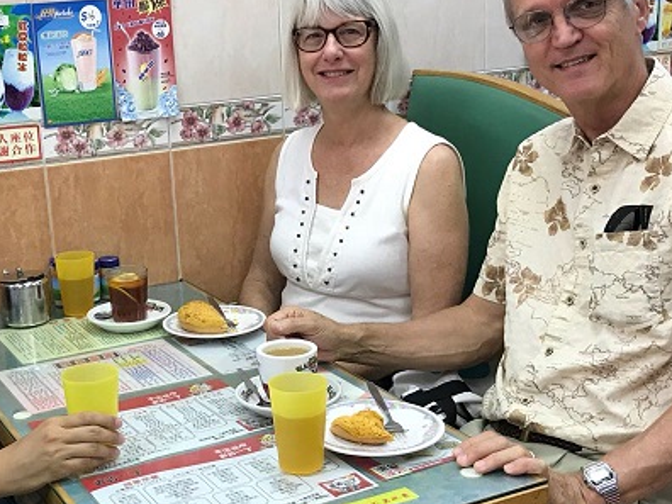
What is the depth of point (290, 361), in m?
1.55
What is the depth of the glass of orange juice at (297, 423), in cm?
131.5
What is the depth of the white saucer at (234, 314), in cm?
193.5
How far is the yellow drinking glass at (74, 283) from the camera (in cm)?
206.8
